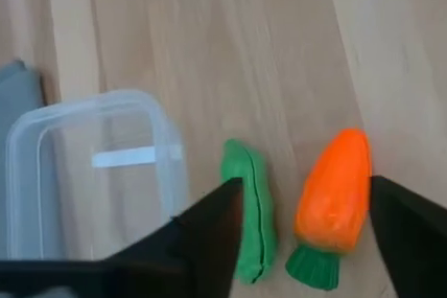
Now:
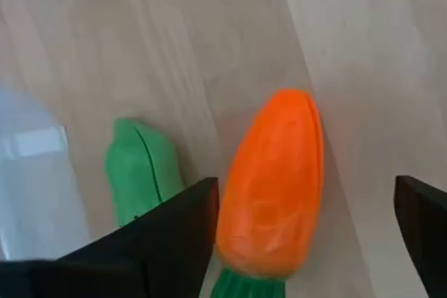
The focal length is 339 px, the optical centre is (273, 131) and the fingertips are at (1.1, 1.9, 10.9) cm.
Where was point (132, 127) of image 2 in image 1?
[241, 145]
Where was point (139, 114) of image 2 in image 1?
[241, 138]
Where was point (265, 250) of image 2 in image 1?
[332, 231]
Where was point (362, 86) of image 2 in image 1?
[400, 131]
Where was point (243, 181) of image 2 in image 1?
[316, 188]
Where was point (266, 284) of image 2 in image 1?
[330, 258]
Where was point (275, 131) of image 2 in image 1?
[340, 156]
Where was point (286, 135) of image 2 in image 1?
[348, 157]
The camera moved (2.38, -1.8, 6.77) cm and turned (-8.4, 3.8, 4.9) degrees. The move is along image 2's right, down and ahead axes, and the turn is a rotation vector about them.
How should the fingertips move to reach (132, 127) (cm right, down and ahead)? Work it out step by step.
In image 1: (241, 145)
Lens distortion: small
Without the rotation = (241, 145) rotated by (8.4, -3.8, -4.9) degrees = (217, 99)
Parallax in x = 217 − 132 = 85 px
Pixels from centre = 217 − 273 = -56 px
Depth = (focal length × move right − pixels from centre × move ahead) / parallax = (339 × 2.38 − (-56) × 6.77) / 85 = (806.82 − (-379.12)) / 85 = 1185.94 / 85 = 14.0 cm
Right of the camera = (x − centre x) × depth / focal length = (132 − 273) × 14.0 / 339 = -5.8 cm
Down from the camera = (y − centre y) × depth / focal length = (127 − 131) × 14.0 / 339 = -0.2 cm
From the fingertips = (right, down, depth) − fingertips = (-5.8, -0.2, 14.0) − (1.1, 1.9, 10.9) = (-6.9, -2.1, 3.1) cm
Would the fingertips close on that exact spot? no
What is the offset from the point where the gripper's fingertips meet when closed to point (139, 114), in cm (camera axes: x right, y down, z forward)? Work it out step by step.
In image 1: (241, 138)
Lens distortion: small
Without the rotation = (241, 138) rotated by (8.4, -3.8, -4.9) degrees = (216, 92)
Parallax in x = 216 − 139 = 77 px
Pixels from centre = 216 − 273 = -57 px
Depth = (focal length × move right − pixels from centre × move ahead) / parallax = (339 × 2.38 − (-57) × 6.77) / 77 = (806.82 − (-385.89)) / 77 = 1192.71 / 77 = 15.5 cm
Right of the camera = (x − centre x) × depth / focal length = (139 − 273) × 15.5 / 339 = -6.1 cm
Down from the camera = (y − centre y) × depth / focal length = (114 − 131) × 15.5 / 339 = -0.8 cm
From the fingertips = (right, down, depth) − fingertips = (-6.1, -0.8, 15.5) − (1.1, 1.9, 10.9) = (-7.2, -2.7, 4.6) cm
Would the fingertips close on that exact spot? no
